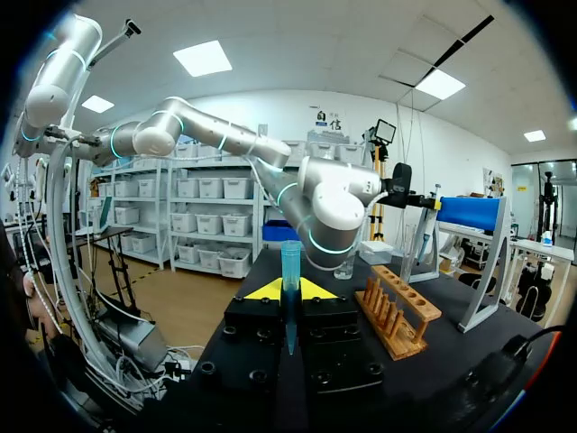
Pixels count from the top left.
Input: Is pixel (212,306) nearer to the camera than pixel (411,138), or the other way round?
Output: pixel (212,306)
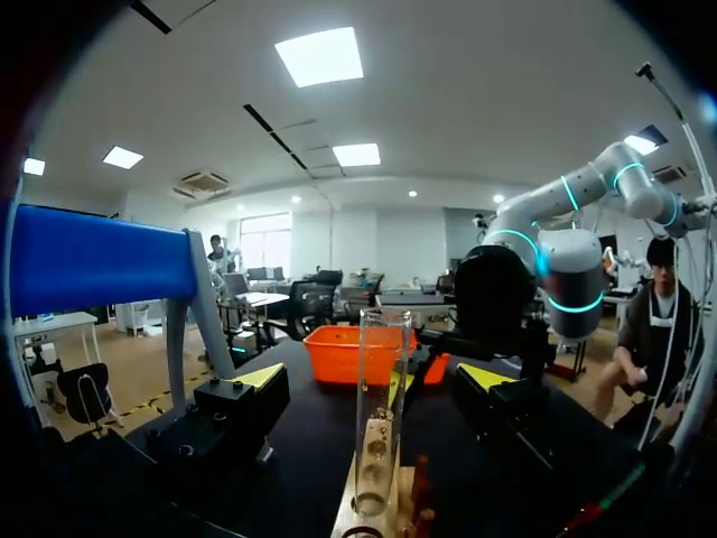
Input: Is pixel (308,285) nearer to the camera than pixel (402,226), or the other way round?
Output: pixel (308,285)
